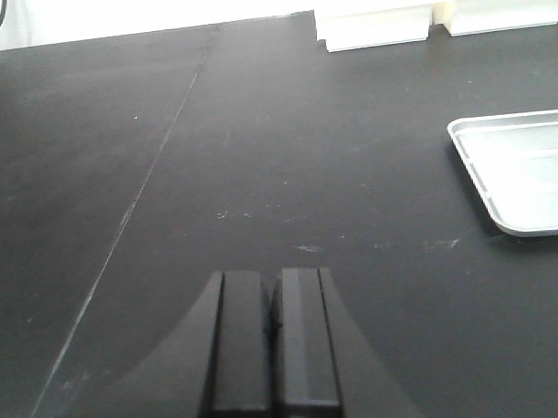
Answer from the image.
From this vantage point, how far off is the spot at [243, 67]?
[a] 60.0 cm
[b] 37.7 cm
a
Is the spot at [332, 248] or is the spot at [27, 12] the farther one from the camera?
[a] the spot at [27, 12]
[b] the spot at [332, 248]
a
Given the spot at [125, 310] and the spot at [300, 118], return the one farther from the camera.
[a] the spot at [300, 118]
[b] the spot at [125, 310]
a
What's the distance from my viewpoint to the spot at [360, 38]?
[a] 121.4 cm
[b] 537.4 cm
[c] 255.4 cm
[d] 57.7 cm
d
Where along the depth axis is the spot at [87, 405], counting from the camera?
[a] 24.1 cm
[b] 46.5 cm
[c] 6.5 cm
[d] 12.5 cm
a
Straight-line distance, the spot at [243, 67] to the spot at [125, 310]?
[a] 150.5 cm
[b] 40.4 cm
[c] 62.6 cm
[d] 97.1 cm
b
How far apart are the spot at [332, 248] and the spot at [27, 12] in real space, point to point?
[a] 144.6 cm
[b] 74.9 cm
[c] 278.9 cm
[d] 538.0 cm
b
